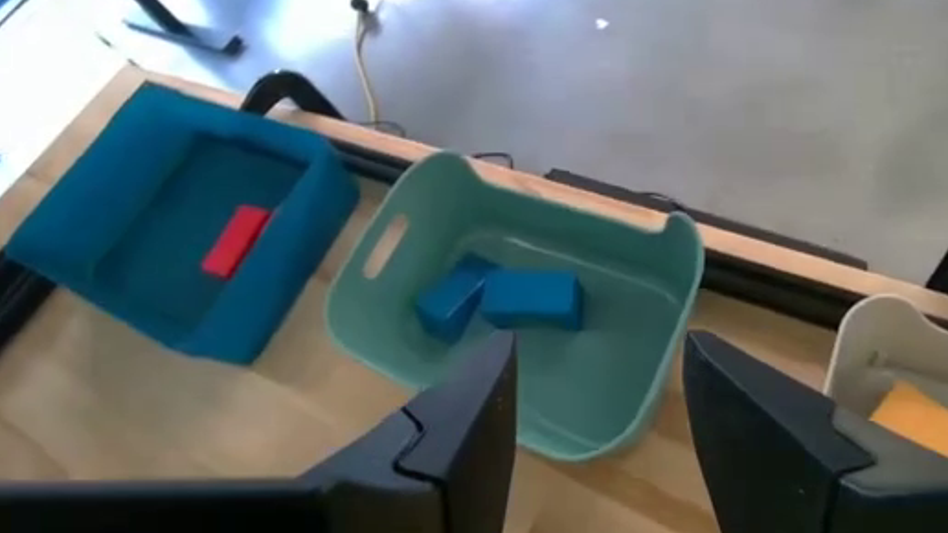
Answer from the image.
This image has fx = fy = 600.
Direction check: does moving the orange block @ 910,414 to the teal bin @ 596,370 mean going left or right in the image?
left

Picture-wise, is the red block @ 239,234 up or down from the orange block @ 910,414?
up

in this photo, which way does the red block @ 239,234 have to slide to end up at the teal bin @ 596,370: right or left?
right

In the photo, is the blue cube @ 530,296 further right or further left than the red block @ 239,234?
right

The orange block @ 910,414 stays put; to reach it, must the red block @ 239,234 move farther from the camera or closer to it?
closer

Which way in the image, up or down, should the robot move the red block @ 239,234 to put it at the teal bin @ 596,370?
down

